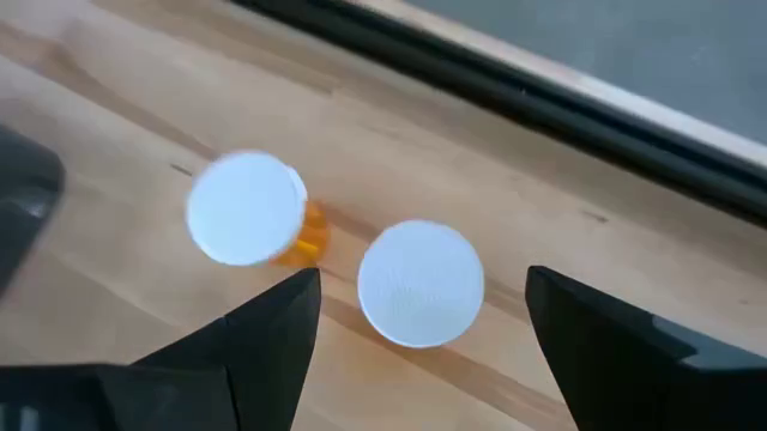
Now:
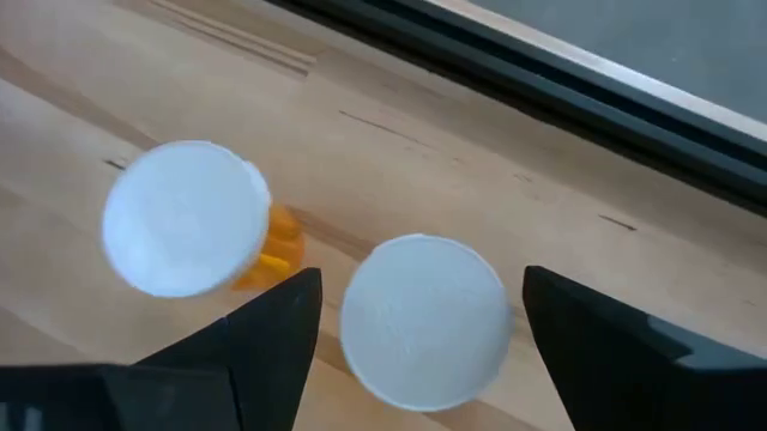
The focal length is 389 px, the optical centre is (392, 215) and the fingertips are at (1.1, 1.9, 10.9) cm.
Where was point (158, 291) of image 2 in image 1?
[225, 260]
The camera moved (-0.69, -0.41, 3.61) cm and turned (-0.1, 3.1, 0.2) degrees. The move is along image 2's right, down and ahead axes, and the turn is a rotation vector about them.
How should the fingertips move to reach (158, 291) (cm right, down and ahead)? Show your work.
Match in image 1: (225, 260)
Lens distortion: small
Without the rotation = (225, 260) rotated by (0.1, -3.1, -0.2) degrees = (200, 261)
Parallax in x = 200 - 158 = 42 px
Pixels from centre = 200 - 392 = -192 px
Depth = (focal length * move right - pixels from centre * move ahead) / parallax = (389 * (-0.69) - (-192) * 3.61) / 42 = (-268.41 - (-693.12)) / 42 = 424.71 / 42 = 10.1 cm
Right of the camera = (x - centre x) * depth / focal length = (158 - 392) * 10.1 / 389 = -6.1 cm
Down from the camera = (y - centre y) * depth / focal length = (291 - 215) * 10.1 / 389 = 2.0 cm
From the fingertips = (right, down, depth) - fingertips = (-6.1, 2.0, 10.1) - (1.1, 1.9, 10.9) = (-7.2, 0.1, -0.8) cm
Would the fingertips close on that exact spot? no
